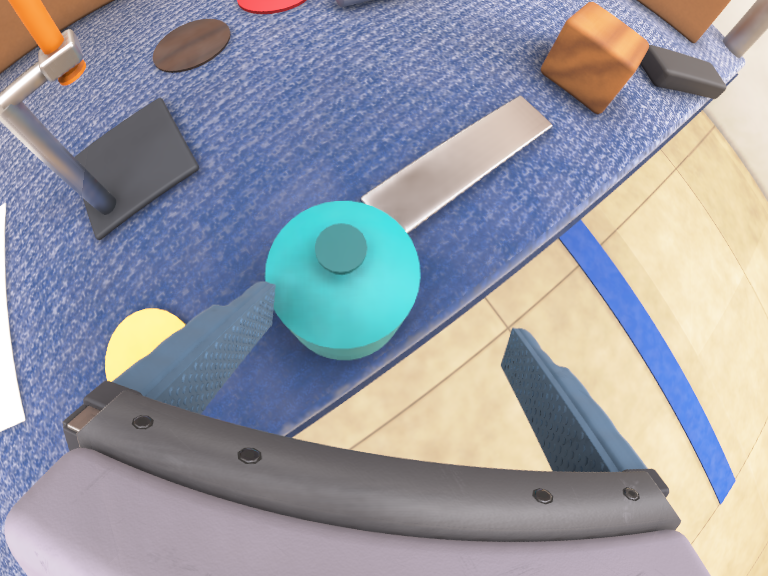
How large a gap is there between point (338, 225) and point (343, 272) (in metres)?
0.025

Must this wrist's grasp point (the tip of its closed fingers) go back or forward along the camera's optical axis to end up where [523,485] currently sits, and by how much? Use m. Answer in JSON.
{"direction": "back", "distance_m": 0.137}

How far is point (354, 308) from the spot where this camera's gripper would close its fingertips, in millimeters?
23

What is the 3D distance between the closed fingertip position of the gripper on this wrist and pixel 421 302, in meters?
0.101

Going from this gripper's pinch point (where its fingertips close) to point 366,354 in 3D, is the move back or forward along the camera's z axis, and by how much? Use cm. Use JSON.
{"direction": "forward", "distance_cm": 7.1}

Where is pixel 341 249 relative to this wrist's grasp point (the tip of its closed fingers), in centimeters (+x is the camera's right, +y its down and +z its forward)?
(-2.5, -4.0, -1.5)

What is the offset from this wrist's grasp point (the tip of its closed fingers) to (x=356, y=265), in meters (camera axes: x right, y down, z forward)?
(-0.017, -0.032, -0.017)

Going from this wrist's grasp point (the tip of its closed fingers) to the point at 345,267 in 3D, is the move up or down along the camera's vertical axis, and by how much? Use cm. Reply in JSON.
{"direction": "up", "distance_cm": 3.1}

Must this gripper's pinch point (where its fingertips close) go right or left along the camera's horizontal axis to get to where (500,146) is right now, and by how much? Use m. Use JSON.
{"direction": "right", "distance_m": 0.106}

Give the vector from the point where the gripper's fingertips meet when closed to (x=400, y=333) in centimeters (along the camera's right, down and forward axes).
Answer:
(0.9, 1.4, 9.0)

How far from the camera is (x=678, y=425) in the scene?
107.1 centimetres

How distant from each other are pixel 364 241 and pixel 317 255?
24 millimetres

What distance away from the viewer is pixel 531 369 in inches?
6.55

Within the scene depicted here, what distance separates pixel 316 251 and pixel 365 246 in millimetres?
24

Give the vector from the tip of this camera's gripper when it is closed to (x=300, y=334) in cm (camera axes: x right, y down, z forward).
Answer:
(-5.1, 0.5, 0.8)

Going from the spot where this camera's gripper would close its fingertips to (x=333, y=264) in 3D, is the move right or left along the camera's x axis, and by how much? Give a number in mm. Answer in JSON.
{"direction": "left", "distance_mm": 29}

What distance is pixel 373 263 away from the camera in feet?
0.705

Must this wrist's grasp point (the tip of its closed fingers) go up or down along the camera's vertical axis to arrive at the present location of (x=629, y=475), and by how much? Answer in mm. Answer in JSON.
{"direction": "down", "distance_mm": 25}

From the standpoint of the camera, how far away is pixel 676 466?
1.029 meters

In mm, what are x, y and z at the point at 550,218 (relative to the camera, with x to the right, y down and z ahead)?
(154, -64, 337)
